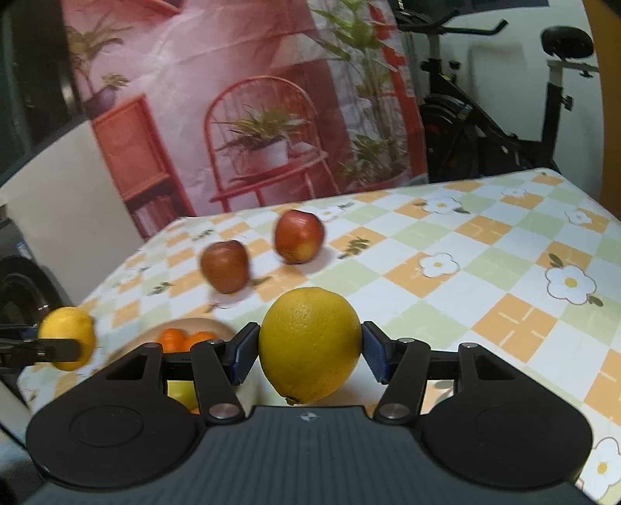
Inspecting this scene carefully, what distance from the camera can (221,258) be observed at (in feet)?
1.032

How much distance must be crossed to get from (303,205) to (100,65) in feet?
2.761

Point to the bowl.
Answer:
(219, 326)

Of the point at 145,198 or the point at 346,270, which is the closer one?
the point at 346,270

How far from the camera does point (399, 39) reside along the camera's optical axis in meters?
0.959

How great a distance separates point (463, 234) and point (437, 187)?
16.7cm

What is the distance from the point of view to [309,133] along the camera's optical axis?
998 mm

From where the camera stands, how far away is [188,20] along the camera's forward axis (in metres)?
0.659

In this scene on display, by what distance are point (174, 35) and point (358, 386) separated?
1.054 m

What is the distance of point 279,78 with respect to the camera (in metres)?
0.871

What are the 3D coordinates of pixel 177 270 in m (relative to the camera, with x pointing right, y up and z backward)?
(-0.218, -0.025, -0.448)

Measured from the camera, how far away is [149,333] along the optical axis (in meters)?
0.269

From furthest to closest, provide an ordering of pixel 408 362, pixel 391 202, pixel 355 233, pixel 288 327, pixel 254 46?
1. pixel 254 46
2. pixel 391 202
3. pixel 355 233
4. pixel 288 327
5. pixel 408 362

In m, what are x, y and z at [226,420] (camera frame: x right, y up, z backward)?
(-0.018, -0.035, -0.054)

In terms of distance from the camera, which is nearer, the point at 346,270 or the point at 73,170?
the point at 346,270

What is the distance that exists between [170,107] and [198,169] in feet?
0.776

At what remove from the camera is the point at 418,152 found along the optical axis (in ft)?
3.975

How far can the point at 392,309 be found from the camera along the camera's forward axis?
24.3 cm
